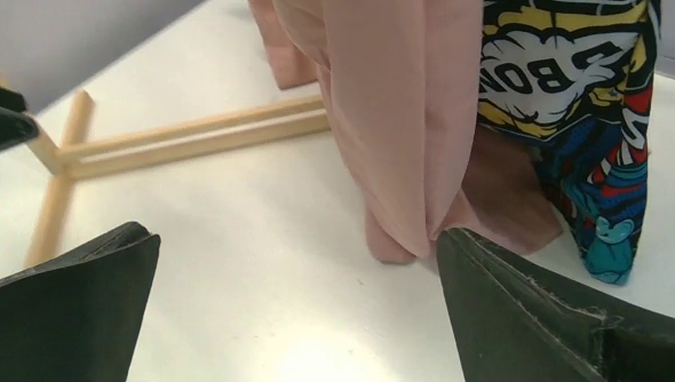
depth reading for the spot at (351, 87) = 242 millimetres.
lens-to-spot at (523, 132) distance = 356 millimetres.
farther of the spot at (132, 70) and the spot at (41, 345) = The spot at (132, 70).
